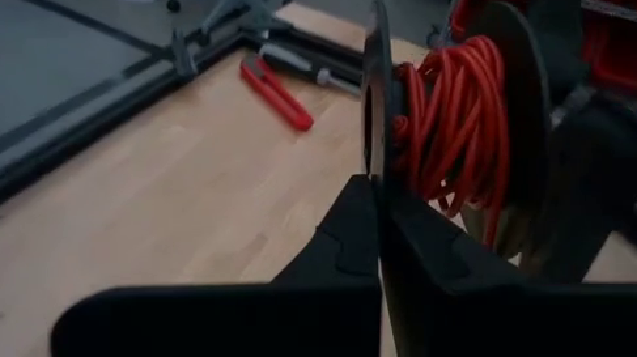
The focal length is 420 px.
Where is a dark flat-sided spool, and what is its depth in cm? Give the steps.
Location: (501, 24)
Edge pixels: (500, 3), (529, 229)
Size in pixels = sqrt((529 - 500)^2 + (229 - 3)^2) = 228 px
Actual size ≈ 6.2 cm
Distance = focal length * actual size / size in pixels = 420 * 6.2 / 228 = 11.4 cm
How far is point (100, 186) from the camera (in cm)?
39.3
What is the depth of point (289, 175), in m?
0.44
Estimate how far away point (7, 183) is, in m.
0.36
